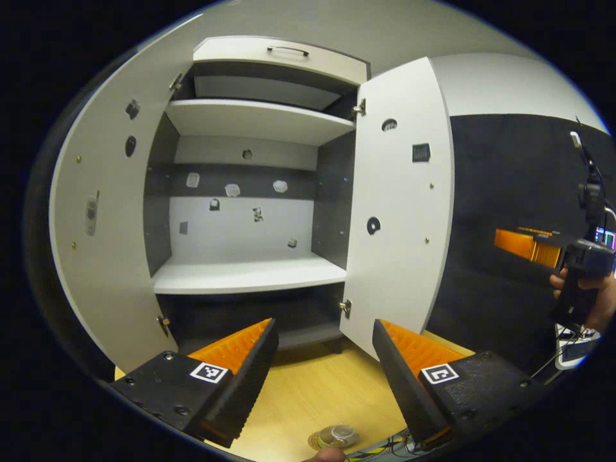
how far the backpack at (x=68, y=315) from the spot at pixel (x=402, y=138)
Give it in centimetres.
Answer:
There isn't a backpack in this view.
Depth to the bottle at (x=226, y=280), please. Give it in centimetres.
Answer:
I can't tell, because I don't see any bottle.
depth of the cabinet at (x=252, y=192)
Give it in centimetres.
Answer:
I'd estimate 63 cm.
